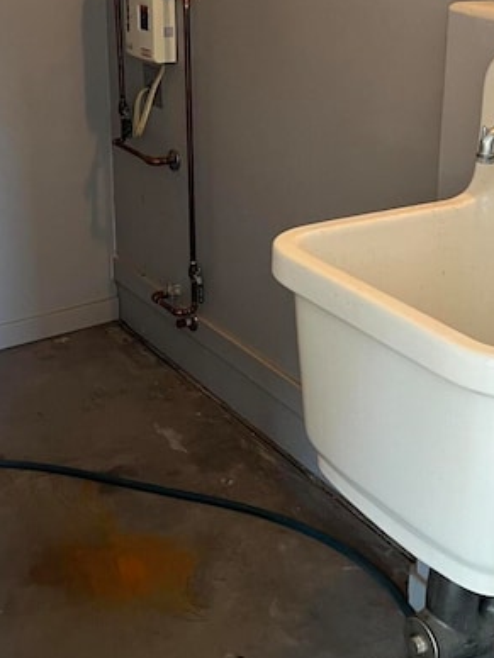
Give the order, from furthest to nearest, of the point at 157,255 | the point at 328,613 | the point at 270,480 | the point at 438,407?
the point at 157,255, the point at 270,480, the point at 328,613, the point at 438,407

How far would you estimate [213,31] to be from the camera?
2454 mm

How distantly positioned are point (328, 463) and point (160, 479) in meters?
1.18

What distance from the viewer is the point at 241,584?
2157 mm

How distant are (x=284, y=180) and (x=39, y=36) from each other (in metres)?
1.00

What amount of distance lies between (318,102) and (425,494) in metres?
1.16

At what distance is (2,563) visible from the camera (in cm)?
223

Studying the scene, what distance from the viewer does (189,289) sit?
2.86 metres

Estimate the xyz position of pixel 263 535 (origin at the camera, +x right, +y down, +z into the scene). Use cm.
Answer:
(4, 44, 230)

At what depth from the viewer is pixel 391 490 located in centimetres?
126

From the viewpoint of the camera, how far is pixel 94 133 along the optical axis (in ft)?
10.1

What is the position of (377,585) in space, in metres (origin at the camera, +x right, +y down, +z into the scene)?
(0.26, 0.51, 2.14)

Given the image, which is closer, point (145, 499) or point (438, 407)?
point (438, 407)

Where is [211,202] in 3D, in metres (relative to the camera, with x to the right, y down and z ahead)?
(-0.09, -0.33, 2.66)

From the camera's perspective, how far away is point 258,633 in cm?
204

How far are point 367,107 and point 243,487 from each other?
37.3 inches

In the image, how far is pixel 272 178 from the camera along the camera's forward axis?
236 centimetres

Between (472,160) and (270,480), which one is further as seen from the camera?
(270,480)

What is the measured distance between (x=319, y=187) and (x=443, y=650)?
1.07 meters

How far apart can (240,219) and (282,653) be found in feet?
3.37

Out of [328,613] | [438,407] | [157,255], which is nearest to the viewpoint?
[438,407]

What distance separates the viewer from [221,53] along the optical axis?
8.02ft

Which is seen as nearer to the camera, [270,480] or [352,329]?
[352,329]
